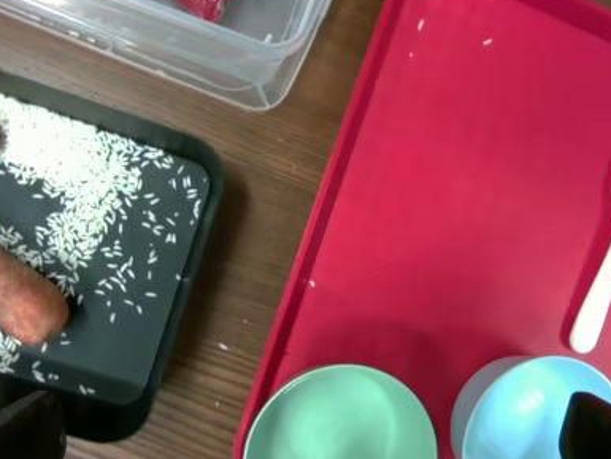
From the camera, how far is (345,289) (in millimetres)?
353

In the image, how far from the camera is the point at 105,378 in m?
0.330

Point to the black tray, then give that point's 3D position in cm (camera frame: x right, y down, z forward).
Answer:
(165, 350), at (-8.9, 7.7, 33.1)

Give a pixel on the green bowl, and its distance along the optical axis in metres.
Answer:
(340, 447), 0.348 metres

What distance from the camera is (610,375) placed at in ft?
1.250

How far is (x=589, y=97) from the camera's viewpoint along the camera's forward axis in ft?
1.244

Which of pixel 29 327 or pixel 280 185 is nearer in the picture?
pixel 29 327

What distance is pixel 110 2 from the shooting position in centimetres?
28.2

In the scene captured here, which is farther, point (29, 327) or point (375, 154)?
point (375, 154)

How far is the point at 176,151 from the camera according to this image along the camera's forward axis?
1.103 ft

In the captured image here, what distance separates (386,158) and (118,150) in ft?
0.582

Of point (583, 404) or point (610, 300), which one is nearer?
point (583, 404)

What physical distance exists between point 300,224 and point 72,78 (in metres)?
0.173

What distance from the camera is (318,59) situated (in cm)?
35.3

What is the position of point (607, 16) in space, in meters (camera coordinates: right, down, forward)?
(0.219, -0.154, 0.368)

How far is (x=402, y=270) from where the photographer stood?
0.359 meters

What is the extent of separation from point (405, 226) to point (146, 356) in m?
0.194

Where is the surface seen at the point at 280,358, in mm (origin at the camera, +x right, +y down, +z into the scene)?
(-17, 86, 344)

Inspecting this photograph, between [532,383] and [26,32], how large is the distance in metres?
0.411
